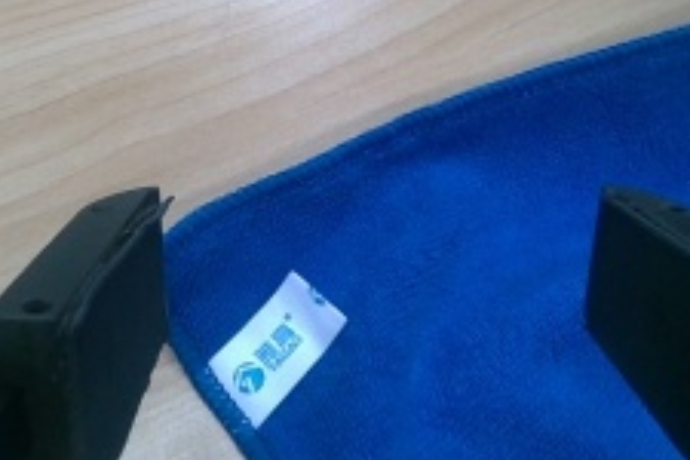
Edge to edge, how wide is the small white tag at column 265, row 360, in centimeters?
1.9 cm.
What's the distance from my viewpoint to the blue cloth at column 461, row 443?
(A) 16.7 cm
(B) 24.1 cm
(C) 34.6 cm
(A) 16.7 cm
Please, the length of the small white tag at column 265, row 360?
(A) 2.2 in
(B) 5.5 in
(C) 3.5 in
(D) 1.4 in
(D) 1.4 in
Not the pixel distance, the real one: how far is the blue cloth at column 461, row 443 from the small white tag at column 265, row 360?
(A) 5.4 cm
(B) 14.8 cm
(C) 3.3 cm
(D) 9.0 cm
(A) 5.4 cm
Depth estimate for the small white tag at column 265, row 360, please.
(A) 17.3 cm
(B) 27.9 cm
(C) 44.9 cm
(A) 17.3 cm
